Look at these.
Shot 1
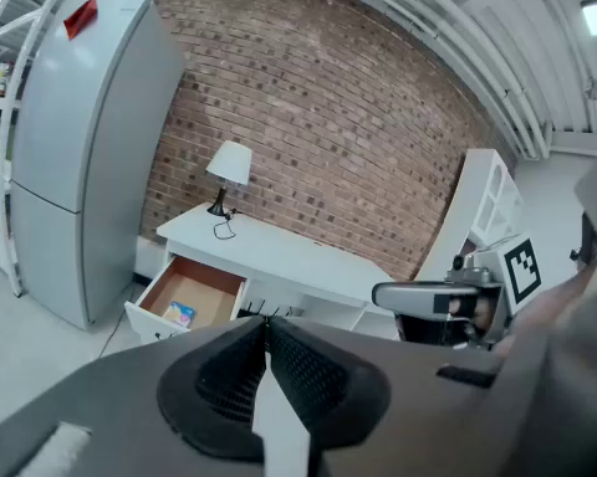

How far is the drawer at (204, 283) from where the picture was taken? 70.4 cm
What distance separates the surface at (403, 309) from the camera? 18.6 cm
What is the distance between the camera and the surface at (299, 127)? 100.8 cm
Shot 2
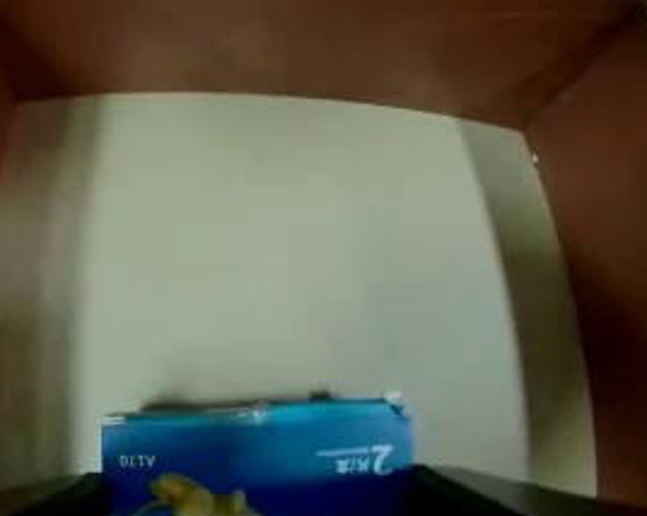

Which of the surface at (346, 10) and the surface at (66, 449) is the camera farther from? The surface at (346, 10)
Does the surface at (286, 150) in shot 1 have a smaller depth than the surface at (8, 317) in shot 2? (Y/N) N
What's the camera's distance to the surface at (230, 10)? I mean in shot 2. 12.1 cm
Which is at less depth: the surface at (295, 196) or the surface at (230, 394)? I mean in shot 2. The surface at (230, 394)
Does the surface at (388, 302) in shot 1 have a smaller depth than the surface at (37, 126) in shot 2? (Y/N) N
